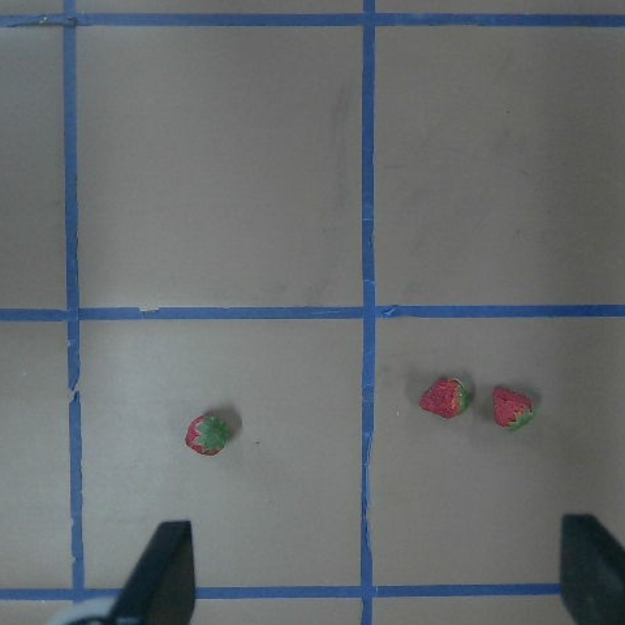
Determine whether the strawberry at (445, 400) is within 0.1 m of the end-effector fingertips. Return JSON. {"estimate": false}
